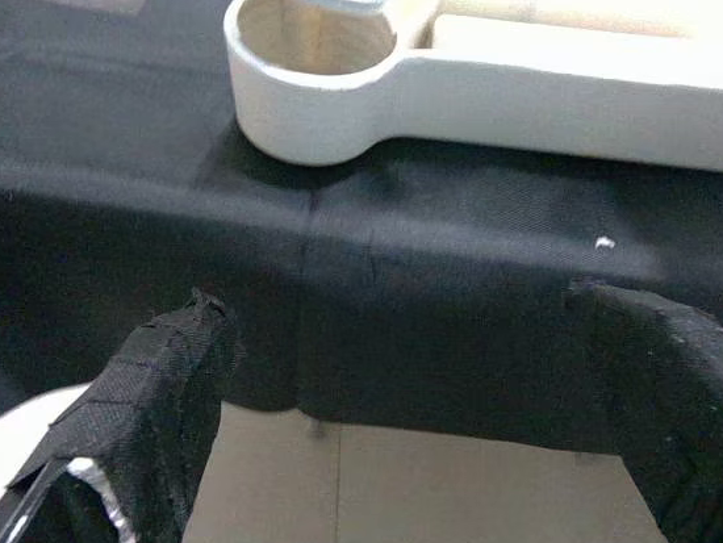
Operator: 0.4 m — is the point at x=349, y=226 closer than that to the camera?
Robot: yes
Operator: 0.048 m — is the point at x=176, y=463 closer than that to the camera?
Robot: no
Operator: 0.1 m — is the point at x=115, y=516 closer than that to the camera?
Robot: yes
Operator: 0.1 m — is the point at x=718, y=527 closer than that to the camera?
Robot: yes
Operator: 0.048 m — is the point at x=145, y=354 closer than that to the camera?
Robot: no
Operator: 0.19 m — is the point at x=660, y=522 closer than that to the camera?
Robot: yes
